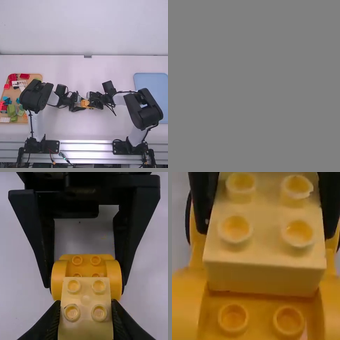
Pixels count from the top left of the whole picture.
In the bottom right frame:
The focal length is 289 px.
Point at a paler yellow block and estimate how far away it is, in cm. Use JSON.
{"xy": [266, 238], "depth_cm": 8.0}
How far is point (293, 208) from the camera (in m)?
0.09
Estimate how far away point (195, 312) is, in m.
0.08
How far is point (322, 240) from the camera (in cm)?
8.0
